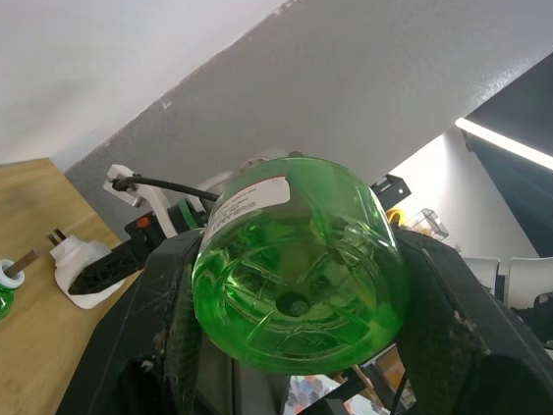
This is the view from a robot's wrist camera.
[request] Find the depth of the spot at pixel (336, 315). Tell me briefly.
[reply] Approximately 7.8 centimetres.
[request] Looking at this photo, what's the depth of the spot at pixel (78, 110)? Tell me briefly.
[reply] Close to 44.2 centimetres.
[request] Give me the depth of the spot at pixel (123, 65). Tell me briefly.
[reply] Somewhere near 41.2 centimetres.
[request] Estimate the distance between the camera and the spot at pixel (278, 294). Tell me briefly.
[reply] Approximately 7.6 centimetres.
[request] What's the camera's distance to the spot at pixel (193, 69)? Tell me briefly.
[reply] Looks like 63.5 centimetres.
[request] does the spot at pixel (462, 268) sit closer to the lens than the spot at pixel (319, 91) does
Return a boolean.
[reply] True
